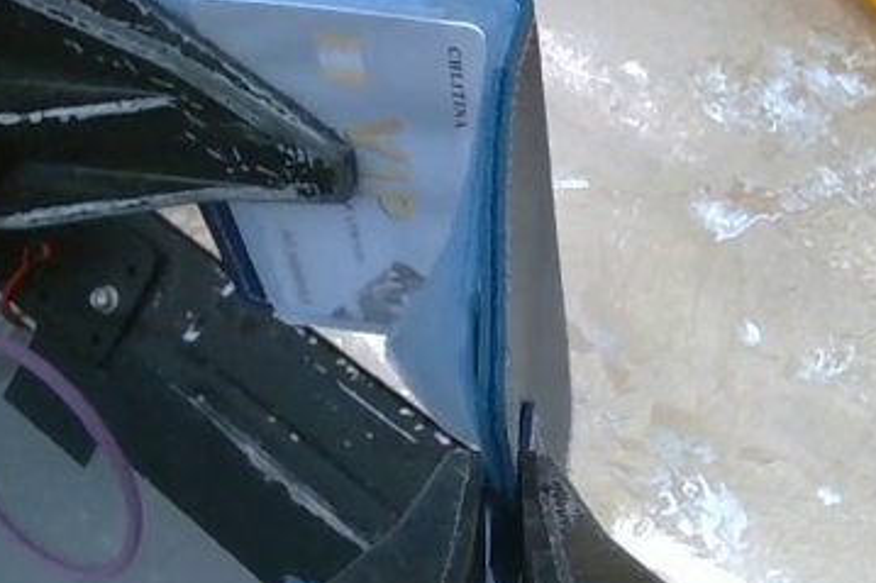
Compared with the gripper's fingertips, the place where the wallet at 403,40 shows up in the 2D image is higher.
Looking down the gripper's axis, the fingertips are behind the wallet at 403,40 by 6.4 cm.
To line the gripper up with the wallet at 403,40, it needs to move 1.7 cm to the left.
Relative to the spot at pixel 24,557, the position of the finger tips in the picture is higher.
